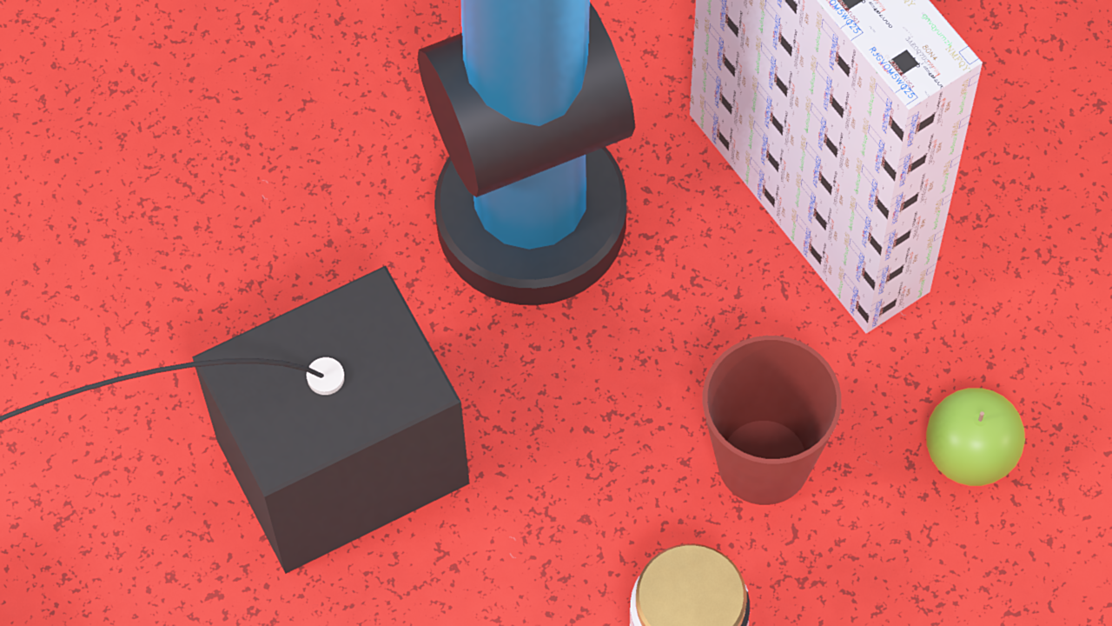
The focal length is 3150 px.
camera-to-spot at x=281, y=428 distance (metres) = 1.86
Euclidean the box seen at x=842, y=131–the cup seen at x=770, y=416 (metres) = 0.22
camera depth of the box seen at x=842, y=131 (metres) = 1.86
depth reading for the cup seen at x=770, y=416 (metres) = 2.00
depth at the spot at x=883, y=86 (metres) = 1.76
